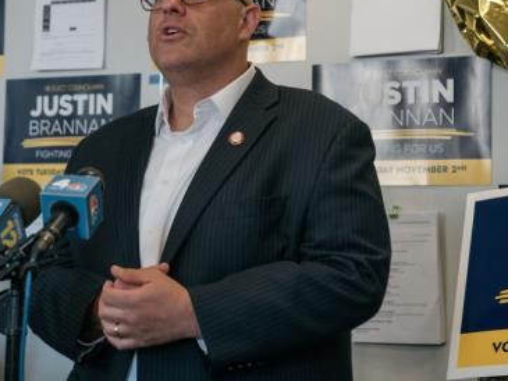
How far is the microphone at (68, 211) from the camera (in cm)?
141.8
